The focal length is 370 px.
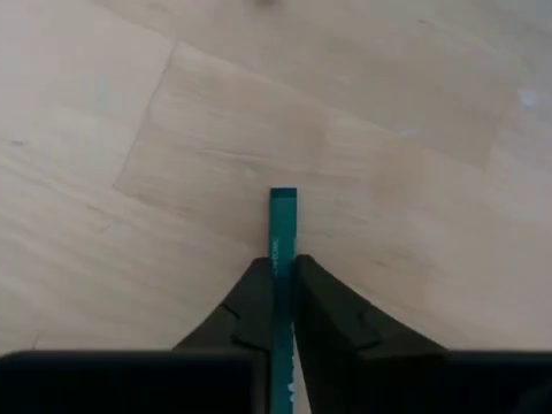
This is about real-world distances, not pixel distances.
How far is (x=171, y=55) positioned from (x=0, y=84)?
0.140 ft

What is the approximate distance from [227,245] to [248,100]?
3.6 centimetres

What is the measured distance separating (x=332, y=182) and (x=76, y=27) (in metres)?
0.074

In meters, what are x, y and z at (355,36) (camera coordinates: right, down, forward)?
(0.020, -0.042, 0.094)

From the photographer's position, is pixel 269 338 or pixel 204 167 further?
pixel 204 167

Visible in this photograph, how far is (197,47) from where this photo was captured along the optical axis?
0.295 ft

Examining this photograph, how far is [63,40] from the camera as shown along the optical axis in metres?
0.086

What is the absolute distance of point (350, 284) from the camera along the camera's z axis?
95 millimetres

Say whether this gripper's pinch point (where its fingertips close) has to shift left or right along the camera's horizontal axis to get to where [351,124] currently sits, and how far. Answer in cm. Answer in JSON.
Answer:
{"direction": "right", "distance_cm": 1.8}

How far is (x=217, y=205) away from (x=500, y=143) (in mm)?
72

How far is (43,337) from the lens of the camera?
87mm

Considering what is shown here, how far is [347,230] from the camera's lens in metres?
0.094

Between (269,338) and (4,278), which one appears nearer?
(269,338)

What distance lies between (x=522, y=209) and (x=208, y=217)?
79 millimetres

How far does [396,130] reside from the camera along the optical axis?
95 mm

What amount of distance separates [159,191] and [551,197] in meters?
0.098

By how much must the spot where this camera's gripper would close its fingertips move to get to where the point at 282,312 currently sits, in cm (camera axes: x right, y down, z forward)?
(0.1, 0.8, -1.6)

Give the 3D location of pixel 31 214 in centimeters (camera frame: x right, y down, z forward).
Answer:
(-6.0, 0.2, 8.6)

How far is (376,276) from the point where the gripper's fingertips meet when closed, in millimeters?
28

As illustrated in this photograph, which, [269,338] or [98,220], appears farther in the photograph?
[98,220]

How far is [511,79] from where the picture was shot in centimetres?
9.8

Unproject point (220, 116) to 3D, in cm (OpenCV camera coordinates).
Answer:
(-1.4, -2.2, 9.1)

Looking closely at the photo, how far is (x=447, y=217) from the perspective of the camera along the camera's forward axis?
0.097 m

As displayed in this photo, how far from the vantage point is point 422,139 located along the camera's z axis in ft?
0.315
